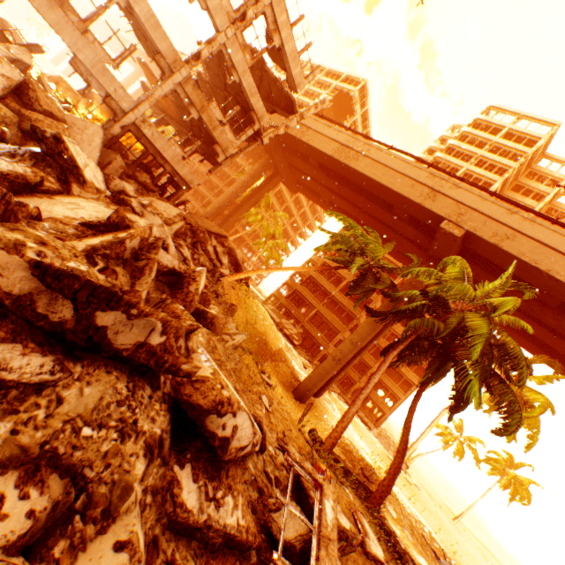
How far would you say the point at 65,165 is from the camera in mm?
6613

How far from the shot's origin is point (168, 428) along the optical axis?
3.43m

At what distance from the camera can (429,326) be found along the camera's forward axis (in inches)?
517

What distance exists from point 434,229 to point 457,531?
37.0 m

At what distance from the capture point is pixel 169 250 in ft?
23.3

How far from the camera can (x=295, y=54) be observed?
655 inches

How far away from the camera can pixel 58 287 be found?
2703mm

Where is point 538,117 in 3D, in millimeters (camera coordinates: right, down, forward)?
(36937, -23713, 40688)

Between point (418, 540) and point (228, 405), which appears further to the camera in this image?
point (418, 540)

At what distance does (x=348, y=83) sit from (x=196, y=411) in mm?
69058

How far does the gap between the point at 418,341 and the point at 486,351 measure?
2818 mm

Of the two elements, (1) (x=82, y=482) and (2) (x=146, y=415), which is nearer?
(1) (x=82, y=482)

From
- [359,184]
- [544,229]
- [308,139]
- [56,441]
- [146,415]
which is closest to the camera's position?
[56,441]

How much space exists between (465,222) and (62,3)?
79.5 feet

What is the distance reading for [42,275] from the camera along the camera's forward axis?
2.67 metres

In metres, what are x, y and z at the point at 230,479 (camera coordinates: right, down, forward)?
(-0.74, 2.82, 4.03)

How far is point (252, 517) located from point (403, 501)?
22.0 metres

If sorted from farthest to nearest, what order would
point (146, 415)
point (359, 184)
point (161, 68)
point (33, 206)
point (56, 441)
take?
point (359, 184) > point (161, 68) > point (33, 206) > point (146, 415) > point (56, 441)

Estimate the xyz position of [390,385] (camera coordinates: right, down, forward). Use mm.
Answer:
(16054, 15268, 41938)

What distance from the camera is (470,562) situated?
73.8 ft

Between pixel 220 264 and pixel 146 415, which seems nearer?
pixel 146 415

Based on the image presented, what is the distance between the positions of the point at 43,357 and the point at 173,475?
6.21 feet

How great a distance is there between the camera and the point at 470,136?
43406 mm
